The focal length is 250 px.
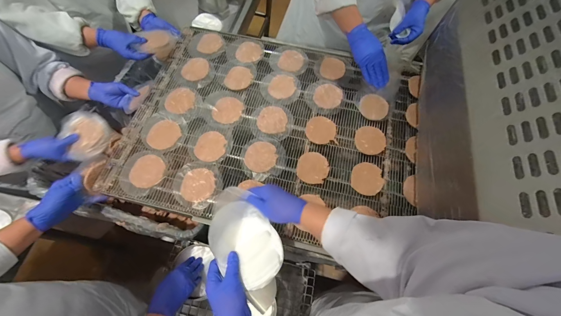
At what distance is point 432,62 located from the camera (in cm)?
68.4

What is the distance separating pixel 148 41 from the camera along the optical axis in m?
0.787

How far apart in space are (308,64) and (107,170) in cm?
65.1

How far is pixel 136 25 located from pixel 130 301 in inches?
36.50

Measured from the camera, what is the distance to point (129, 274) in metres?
1.280

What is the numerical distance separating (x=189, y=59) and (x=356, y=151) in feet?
1.927

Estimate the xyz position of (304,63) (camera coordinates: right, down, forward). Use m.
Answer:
(0.077, -0.301, 0.813)

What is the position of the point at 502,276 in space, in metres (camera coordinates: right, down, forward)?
(0.178, 0.095, 0.204)

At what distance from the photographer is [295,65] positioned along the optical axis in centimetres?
80.7

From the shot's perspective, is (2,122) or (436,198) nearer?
(436,198)

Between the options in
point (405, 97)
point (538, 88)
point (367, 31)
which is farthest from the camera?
point (405, 97)

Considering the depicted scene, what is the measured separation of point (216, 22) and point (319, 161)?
2.978 ft

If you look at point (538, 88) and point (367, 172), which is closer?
point (538, 88)

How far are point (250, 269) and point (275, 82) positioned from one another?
0.531m

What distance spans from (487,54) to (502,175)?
26.6 cm

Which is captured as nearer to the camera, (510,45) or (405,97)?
(510,45)

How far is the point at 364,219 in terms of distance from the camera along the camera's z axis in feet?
1.463

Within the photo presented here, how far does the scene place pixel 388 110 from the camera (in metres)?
0.751

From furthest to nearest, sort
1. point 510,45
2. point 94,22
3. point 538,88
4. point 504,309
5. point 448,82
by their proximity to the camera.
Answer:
point 94,22 > point 448,82 > point 510,45 > point 538,88 > point 504,309

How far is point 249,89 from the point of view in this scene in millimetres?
766

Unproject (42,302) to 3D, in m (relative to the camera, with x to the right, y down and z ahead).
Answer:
(-0.435, 0.264, 0.466)

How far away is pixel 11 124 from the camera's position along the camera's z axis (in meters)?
0.732

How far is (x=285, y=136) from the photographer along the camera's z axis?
0.703 m
